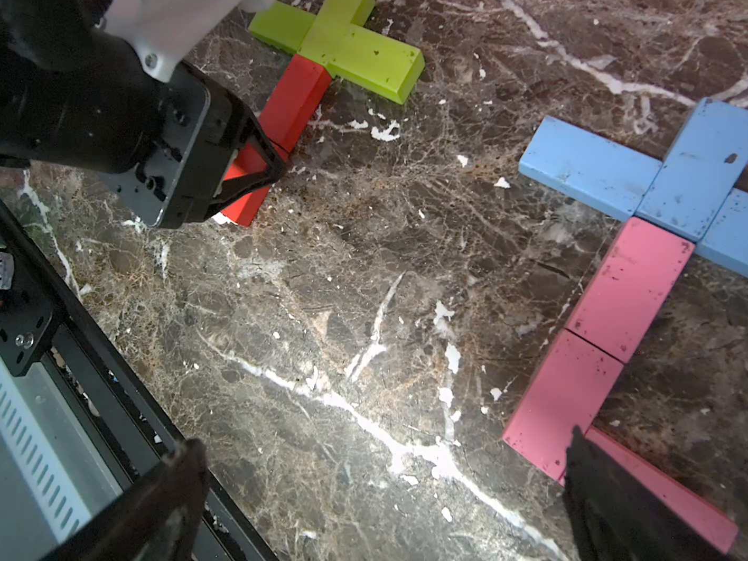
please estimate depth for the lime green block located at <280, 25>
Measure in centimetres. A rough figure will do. 27 cm or so.
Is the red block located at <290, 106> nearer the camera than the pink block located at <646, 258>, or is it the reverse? The pink block is closer.
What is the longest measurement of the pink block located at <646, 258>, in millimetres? Estimated 60 mm.
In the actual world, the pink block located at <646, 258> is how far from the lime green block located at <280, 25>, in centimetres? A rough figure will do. 28 cm or so.
